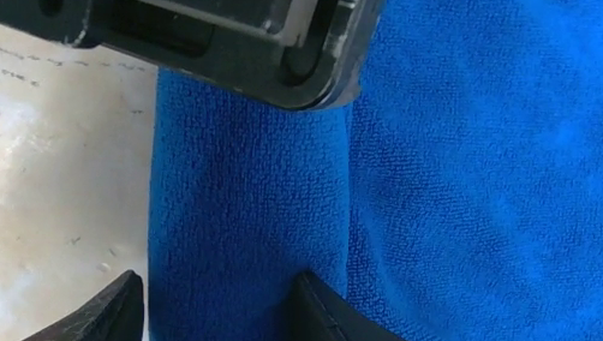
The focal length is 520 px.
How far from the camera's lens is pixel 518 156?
0.592ft

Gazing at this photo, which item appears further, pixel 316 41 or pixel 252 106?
pixel 252 106

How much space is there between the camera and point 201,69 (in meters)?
0.06

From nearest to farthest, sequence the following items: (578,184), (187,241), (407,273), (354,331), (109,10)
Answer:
(109,10) < (354,331) < (187,241) < (407,273) < (578,184)

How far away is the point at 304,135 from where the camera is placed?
0.14m

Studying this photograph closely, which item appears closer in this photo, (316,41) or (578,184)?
(316,41)

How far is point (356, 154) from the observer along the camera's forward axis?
0.529 ft

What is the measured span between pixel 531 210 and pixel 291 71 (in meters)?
0.15

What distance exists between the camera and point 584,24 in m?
0.18

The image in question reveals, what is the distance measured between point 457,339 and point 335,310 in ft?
0.29

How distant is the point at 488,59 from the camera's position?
0.17 meters

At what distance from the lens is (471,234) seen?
177 millimetres

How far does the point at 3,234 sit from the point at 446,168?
0.445 feet

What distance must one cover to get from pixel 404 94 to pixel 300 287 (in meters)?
0.07

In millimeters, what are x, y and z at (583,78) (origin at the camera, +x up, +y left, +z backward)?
(30, -92, -187)

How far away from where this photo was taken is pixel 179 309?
0.427 feet

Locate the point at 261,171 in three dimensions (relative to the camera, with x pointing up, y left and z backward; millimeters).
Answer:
(0, 10, -130)

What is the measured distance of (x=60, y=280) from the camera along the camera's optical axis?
5.70 inches

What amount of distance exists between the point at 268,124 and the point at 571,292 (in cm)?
13.2

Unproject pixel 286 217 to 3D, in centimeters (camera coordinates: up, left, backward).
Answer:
(-1.2, 0.4, -13.4)

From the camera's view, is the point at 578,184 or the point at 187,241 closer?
the point at 187,241

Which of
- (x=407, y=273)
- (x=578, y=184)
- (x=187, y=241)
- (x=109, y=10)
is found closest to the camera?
(x=109, y=10)
